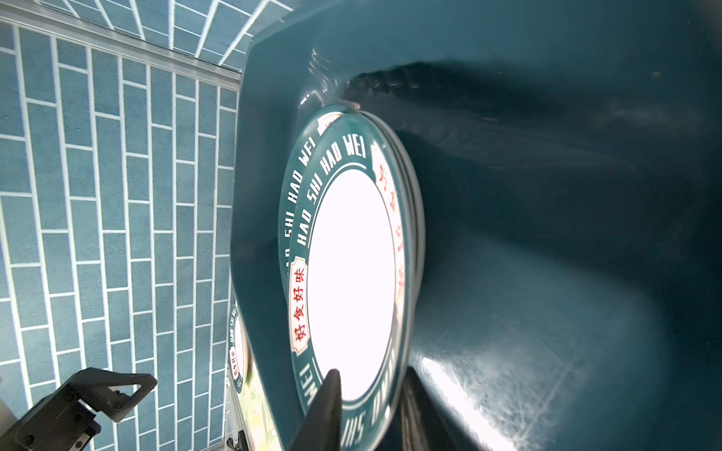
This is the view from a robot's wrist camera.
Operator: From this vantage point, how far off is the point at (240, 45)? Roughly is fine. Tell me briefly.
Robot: The camera sees the point at (240, 45) at a depth of 419 millimetres.
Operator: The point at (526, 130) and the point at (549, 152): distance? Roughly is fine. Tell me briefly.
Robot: A string stretched from the point at (526, 130) to the point at (549, 152) would measure 13 millimetres.
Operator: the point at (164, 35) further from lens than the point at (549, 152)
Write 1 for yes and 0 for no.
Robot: 1
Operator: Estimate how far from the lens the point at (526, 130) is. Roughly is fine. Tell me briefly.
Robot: The point at (526, 130) sits 110 millimetres from the camera.
